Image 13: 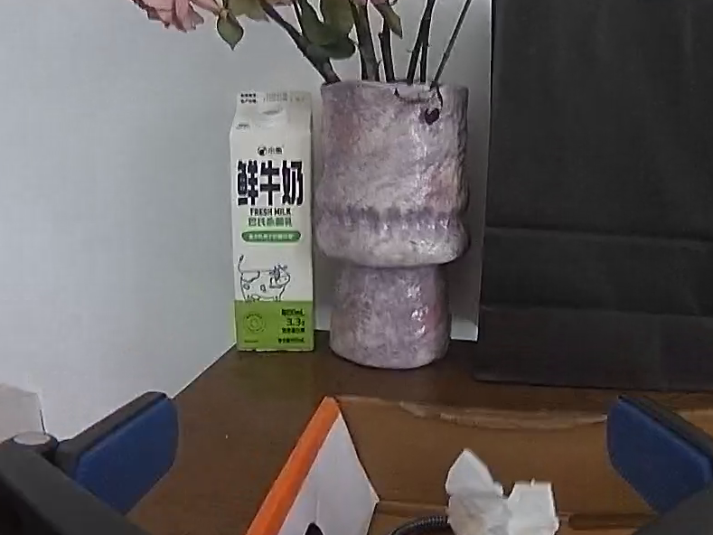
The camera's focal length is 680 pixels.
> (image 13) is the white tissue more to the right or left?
right
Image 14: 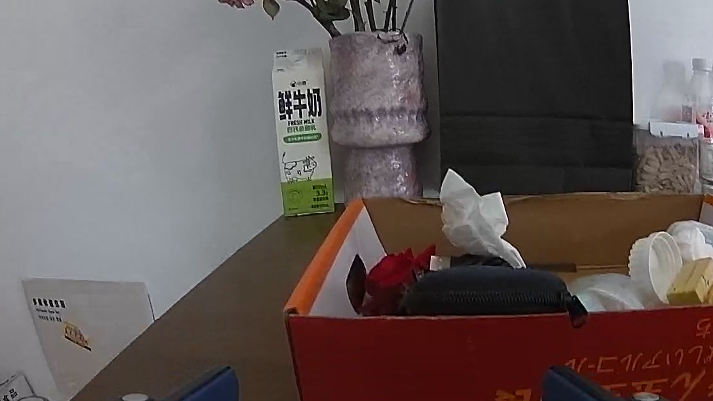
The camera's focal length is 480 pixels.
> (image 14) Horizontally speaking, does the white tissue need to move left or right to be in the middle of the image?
left
